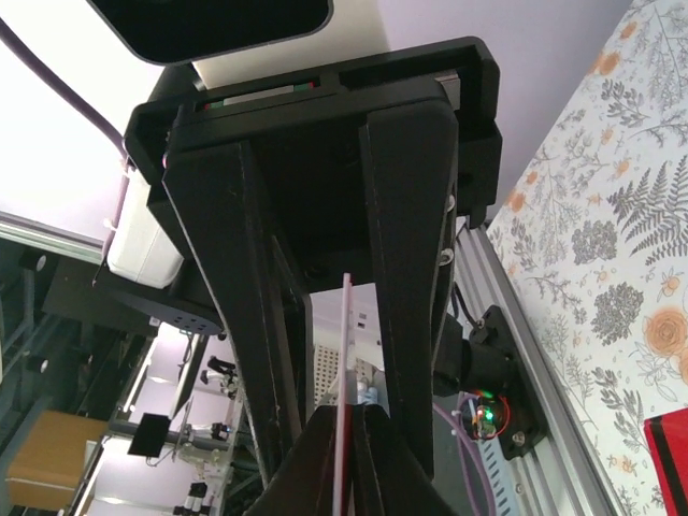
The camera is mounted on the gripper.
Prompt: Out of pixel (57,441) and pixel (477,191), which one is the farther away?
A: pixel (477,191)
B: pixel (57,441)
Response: B

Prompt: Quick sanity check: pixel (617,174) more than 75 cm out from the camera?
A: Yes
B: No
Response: B

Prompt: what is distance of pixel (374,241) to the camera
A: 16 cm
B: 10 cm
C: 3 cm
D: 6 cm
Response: B

